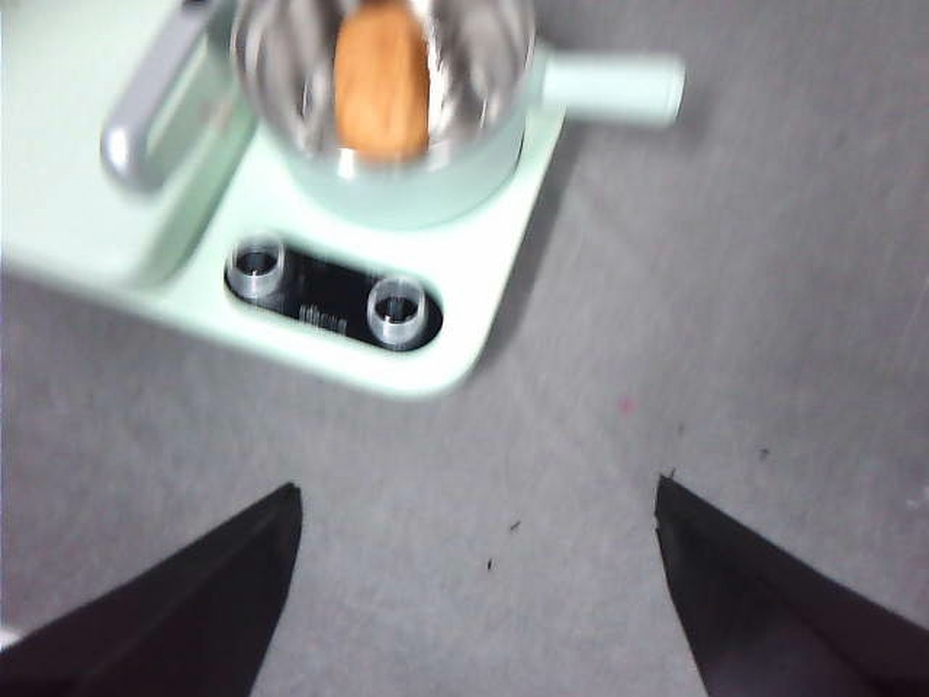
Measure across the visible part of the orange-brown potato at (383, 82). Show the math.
Real size ≈ 5.0 cm
Endpoints: (334, 82), (428, 82)
Size in the image = 428 - 334 = 94 px
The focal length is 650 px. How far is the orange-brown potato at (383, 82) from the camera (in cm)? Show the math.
Distance = focal length · real size / size in the image = 650 · 5.0 / 94 = 34.6 cm
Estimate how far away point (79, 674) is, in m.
0.07
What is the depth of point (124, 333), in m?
0.44
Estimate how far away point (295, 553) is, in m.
0.12
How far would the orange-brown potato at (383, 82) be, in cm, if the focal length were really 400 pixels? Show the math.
Distance = focal length · real size / size in the image = 400 · 5.0 / 94 = 21.3 cm
